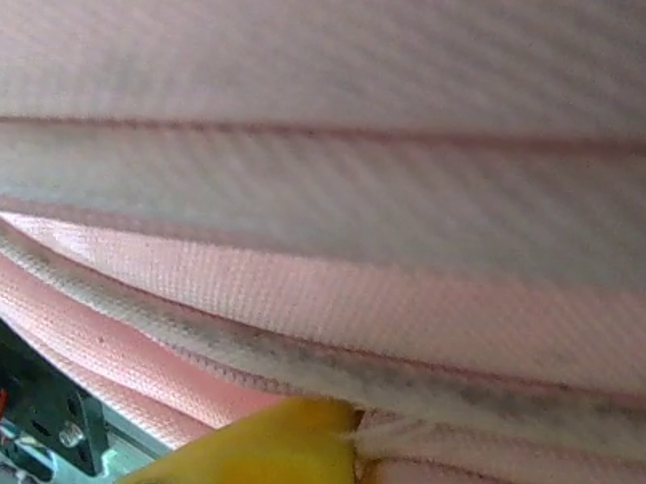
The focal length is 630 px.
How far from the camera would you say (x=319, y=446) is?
76 mm

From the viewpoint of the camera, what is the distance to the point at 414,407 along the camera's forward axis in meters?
0.076

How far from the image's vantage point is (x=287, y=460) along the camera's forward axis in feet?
0.243

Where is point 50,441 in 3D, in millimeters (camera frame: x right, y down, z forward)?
(-152, 111, 377)

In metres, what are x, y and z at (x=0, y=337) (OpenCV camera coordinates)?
(-0.174, 0.051, 0.362)

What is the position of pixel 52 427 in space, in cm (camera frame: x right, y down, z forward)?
(-14.8, 10.1, 36.8)

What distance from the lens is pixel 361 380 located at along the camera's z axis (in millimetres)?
80

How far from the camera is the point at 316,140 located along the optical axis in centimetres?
6.3

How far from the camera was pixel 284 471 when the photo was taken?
2.90 inches

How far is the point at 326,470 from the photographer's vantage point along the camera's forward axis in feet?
0.232

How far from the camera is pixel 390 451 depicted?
0.248ft

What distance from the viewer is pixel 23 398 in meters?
0.371
